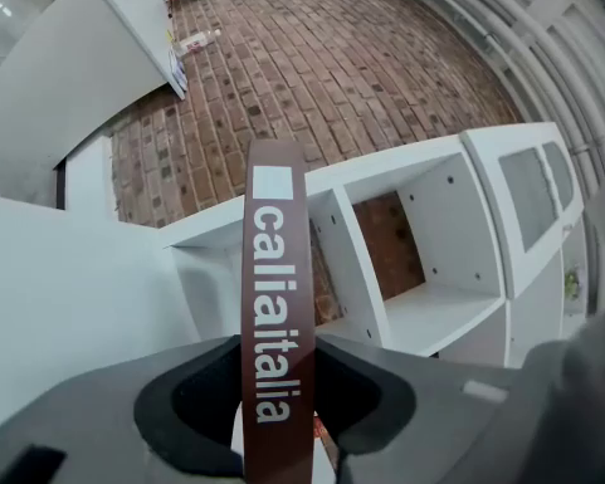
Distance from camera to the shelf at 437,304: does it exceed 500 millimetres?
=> No
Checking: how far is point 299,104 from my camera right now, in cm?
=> About 56.7 centimetres
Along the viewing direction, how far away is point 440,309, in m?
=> About 0.311 metres
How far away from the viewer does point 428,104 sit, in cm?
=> About 60.9 centimetres
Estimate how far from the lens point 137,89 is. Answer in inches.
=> About 15.7 inches
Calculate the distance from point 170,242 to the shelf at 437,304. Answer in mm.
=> About 476 millimetres
